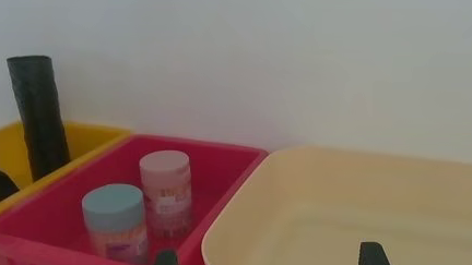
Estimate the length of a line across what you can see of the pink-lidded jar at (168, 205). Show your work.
Physical size ~ 8.9 cm
Endpoints: (163, 150), (172, 237)
Size in the image = sqrt((172 - 163)**2 + (237 - 150)**2) = 87 px
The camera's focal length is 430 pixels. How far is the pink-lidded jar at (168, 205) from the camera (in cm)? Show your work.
Depth = focal length * physical size / size in the image = 430 * 8.9 / 87 = 44.0 cm
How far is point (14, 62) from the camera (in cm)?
45.7
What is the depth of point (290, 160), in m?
0.47
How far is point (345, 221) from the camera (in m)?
0.47
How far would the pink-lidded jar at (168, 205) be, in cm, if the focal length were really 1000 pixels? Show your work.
Depth = focal length * physical size / size in the image = 1000 * 8.9 / 87 = 102.3 cm
